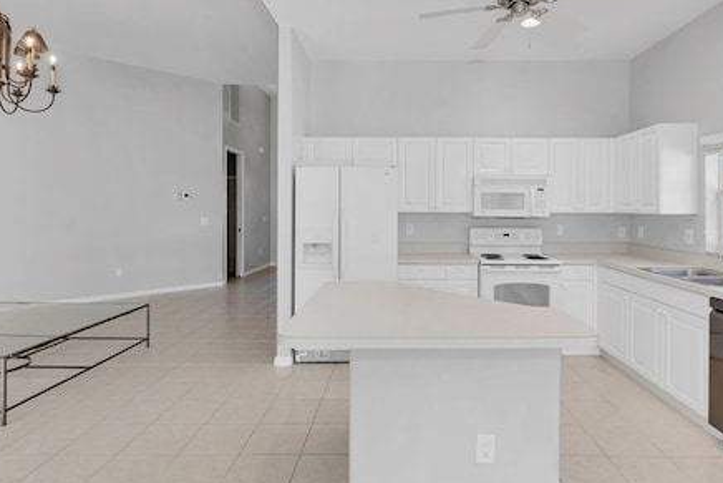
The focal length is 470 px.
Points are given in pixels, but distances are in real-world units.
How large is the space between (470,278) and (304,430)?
204 centimetres

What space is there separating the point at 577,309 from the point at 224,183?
599cm

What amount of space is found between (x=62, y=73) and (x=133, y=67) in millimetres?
932

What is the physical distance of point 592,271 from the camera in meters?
4.10

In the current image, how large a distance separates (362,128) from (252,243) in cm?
564

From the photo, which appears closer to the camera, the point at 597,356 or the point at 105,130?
the point at 597,356

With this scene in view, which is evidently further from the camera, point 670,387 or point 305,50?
point 305,50

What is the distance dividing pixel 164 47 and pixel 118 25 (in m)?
0.73

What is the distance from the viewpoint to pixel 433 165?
15.0 ft

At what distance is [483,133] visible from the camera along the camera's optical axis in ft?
16.0

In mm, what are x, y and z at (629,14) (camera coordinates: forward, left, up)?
(3554, -2148, 1818)

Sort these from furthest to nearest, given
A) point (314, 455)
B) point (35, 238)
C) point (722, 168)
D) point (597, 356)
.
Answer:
point (35, 238) → point (597, 356) → point (722, 168) → point (314, 455)

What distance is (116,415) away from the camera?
3.16 meters

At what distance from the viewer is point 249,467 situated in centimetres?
247

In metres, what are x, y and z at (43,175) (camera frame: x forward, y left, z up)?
(6.26, 3.98, 0.85)

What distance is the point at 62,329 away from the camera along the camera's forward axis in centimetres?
379

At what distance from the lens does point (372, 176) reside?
4.03m

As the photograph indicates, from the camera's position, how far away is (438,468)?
1.86 metres

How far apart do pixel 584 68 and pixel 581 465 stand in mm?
4003

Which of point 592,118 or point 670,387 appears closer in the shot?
point 670,387

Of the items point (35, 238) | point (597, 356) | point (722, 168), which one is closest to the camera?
point (722, 168)

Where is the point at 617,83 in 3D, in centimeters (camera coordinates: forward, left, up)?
(472, -272, 167)

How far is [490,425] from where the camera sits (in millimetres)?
1827
